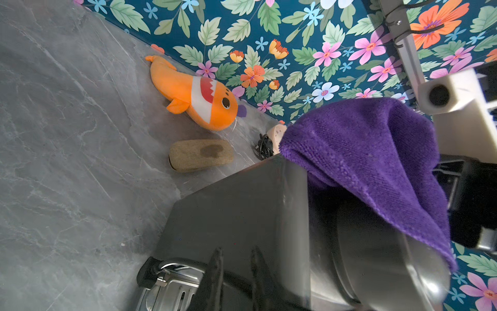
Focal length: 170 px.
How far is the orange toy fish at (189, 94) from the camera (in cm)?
35.7
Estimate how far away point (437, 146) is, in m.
0.124
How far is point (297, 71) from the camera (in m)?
0.528
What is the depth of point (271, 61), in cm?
49.4
